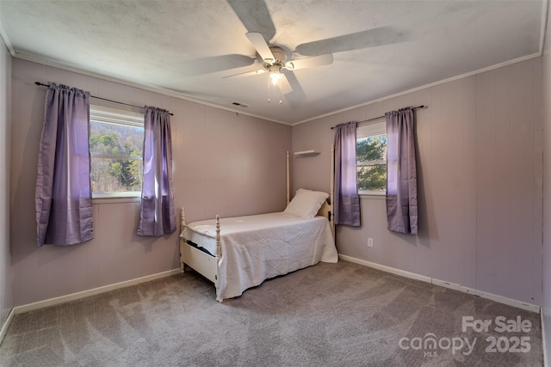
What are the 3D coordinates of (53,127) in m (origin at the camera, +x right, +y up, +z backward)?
(-2.12, 0.53, -2.22)

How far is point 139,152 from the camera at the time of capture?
2.87 meters

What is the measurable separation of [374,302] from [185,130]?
3.09 m

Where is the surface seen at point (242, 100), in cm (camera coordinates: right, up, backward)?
(-47, 119, -331)

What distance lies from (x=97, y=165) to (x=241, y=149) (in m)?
1.93

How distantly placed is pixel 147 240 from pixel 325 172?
2.82 meters

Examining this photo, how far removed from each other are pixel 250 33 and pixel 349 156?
7.94 ft

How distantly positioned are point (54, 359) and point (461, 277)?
12.2 ft

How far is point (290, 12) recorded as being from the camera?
162 centimetres

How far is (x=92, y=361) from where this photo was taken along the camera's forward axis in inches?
62.1

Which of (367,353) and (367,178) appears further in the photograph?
(367,178)

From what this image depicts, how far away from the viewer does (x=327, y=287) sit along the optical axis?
107 inches

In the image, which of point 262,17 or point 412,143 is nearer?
point 262,17

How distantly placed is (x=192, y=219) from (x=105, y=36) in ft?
7.19

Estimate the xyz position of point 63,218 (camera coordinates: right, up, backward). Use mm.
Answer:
(-2073, -345, -2271)

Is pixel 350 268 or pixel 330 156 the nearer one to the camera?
pixel 350 268

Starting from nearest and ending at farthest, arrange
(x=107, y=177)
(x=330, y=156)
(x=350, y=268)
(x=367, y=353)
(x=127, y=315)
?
1. (x=367, y=353)
2. (x=127, y=315)
3. (x=107, y=177)
4. (x=350, y=268)
5. (x=330, y=156)

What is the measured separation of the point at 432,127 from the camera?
9.17ft

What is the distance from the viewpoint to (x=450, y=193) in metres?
2.66

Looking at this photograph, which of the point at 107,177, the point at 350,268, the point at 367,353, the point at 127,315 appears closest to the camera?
the point at 367,353

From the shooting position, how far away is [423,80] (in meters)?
2.69

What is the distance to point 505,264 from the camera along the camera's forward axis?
2.30m

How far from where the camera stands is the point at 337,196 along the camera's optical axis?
362 cm
